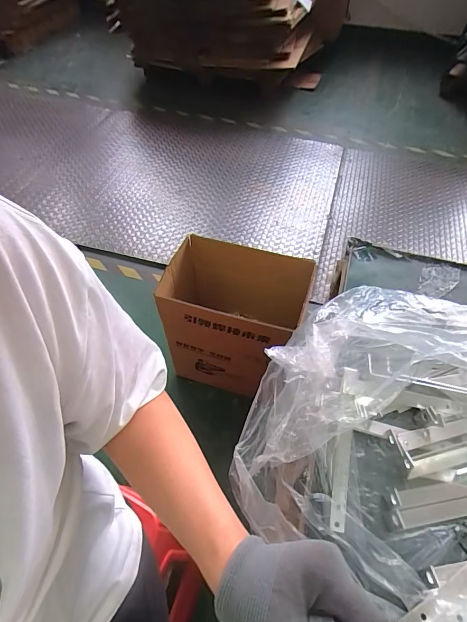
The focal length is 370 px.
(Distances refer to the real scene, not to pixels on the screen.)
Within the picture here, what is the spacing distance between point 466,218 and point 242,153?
3.934 feet

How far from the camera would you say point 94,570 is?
38.7cm

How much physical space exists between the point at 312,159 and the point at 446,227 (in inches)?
31.24

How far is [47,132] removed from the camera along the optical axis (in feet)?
7.23

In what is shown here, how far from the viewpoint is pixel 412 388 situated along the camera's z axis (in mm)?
419

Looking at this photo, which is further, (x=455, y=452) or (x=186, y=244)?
(x=186, y=244)

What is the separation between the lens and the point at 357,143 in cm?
210.9

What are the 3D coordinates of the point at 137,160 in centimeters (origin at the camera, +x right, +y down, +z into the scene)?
(-51.3, -80.4, 195.9)

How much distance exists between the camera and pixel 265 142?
210.0 centimetres

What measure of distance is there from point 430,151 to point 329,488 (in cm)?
235.8

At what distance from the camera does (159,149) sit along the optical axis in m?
2.02

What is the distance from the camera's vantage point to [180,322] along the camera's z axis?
979 millimetres

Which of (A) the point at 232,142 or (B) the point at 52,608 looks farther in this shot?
(A) the point at 232,142

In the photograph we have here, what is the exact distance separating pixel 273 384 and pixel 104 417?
16.4cm

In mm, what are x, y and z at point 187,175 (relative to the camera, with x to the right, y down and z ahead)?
(-241, -715, 1932)

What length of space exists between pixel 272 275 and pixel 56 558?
825 mm

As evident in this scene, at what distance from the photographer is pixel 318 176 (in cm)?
196.7

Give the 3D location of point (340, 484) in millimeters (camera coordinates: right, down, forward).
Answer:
(108, 175, 369)

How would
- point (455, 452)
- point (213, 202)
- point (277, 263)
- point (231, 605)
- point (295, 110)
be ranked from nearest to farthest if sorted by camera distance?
point (231, 605)
point (455, 452)
point (277, 263)
point (213, 202)
point (295, 110)

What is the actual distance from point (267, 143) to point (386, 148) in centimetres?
69.7

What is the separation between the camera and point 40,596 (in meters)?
0.32

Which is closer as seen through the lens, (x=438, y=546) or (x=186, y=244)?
(x=438, y=546)

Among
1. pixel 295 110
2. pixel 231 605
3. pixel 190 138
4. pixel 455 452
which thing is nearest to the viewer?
pixel 231 605
